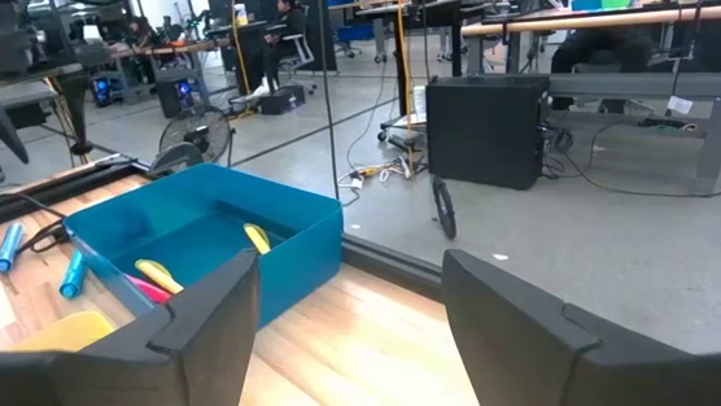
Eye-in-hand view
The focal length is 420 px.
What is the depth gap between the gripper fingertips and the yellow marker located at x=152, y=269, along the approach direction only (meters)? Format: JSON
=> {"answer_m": 0.277}
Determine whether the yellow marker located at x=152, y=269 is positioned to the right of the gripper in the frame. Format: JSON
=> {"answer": false}
